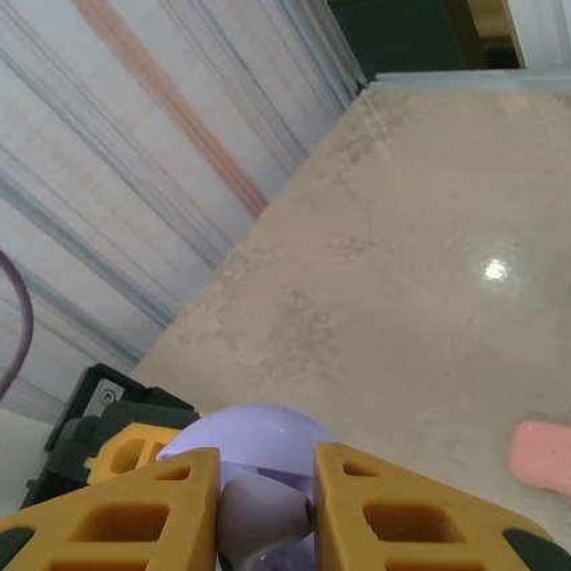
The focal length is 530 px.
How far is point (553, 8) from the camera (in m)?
0.62
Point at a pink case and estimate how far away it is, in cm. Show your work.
Position in the image: (565, 459)
Edge pixels: (553, 491), (566, 427)
Span in pixels = √((566 − 553)² + (491 − 427)²) = 65 px
Physical span ≈ 4.3 cm
Depth = focal length × physical span / span in pixels = 530 × 4.3 / 65 = 35.1 cm
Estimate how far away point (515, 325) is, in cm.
43.8
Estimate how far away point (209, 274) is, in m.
0.81
